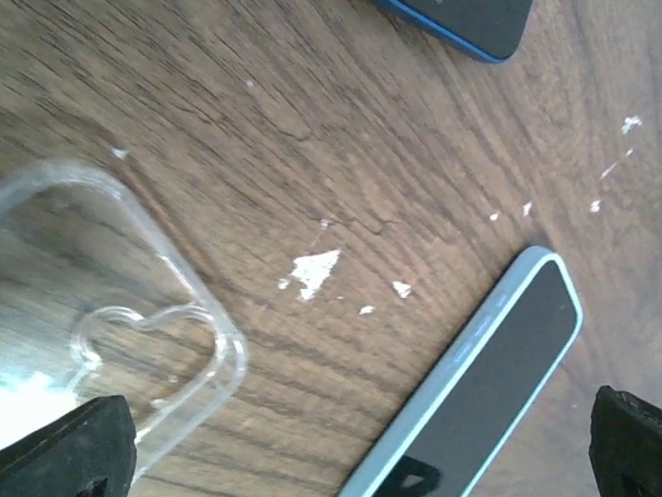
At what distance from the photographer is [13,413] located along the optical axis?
0.393 ft

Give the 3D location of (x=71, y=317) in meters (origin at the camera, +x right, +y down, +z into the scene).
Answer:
(-0.061, 0.016, 0.120)

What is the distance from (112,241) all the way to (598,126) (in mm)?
217

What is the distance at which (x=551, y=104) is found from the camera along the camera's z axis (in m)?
0.201

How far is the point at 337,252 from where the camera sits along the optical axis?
16.0cm

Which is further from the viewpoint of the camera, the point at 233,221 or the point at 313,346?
the point at 313,346

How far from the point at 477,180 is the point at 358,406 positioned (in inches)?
3.89

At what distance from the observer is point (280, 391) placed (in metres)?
0.166

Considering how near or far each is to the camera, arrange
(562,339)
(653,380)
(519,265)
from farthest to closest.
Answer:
(653,380), (562,339), (519,265)

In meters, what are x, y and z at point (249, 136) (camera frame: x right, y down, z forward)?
(-0.021, -0.029, 0.130)

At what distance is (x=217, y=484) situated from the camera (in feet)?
0.537

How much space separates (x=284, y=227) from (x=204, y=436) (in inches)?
2.72

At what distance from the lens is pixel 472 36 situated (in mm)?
148

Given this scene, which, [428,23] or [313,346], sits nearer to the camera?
[428,23]

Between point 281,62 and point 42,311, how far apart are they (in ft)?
0.271

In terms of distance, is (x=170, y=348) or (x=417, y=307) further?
(x=417, y=307)

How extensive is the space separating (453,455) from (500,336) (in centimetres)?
6.0

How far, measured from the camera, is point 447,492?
9.13 inches

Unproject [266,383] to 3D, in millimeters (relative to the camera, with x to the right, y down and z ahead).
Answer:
(-21, 43, 161)

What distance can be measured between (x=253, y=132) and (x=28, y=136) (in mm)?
50

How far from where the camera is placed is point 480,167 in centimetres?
18.8

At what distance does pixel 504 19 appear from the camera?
15.4 cm

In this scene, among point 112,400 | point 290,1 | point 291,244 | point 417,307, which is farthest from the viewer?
point 417,307
